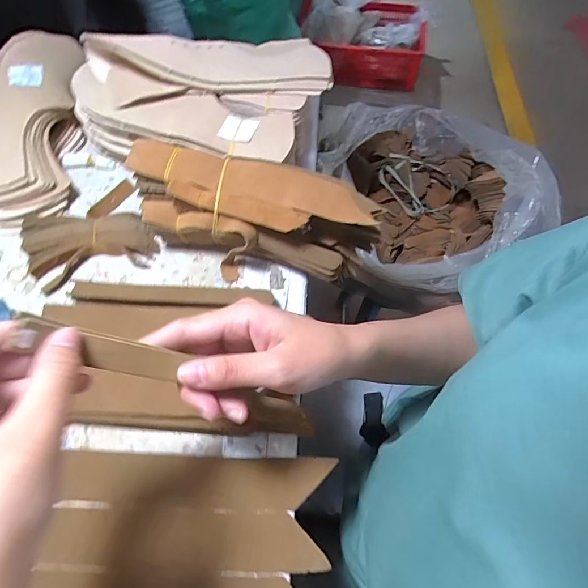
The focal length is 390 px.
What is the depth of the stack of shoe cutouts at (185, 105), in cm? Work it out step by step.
Opposite edges: (71, 80), (331, 87)
Real size: about 28.7 cm
Size in the image = sqrt((331 - 71)^2 + (87 - 80)^2) = 260 px
Distance = focal length * real size / size in the image = 390 * 28.7 / 260 = 43.0 cm
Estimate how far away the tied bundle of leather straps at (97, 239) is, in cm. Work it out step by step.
Opposite edges: (28, 271), (149, 227)
Real size: about 13.4 cm
Size in the image = sqrt((149 - 28)^2 + (271 - 227)^2) = 129 px
Distance = focal length * real size / size in the image = 390 * 13.4 / 129 = 40.5 cm
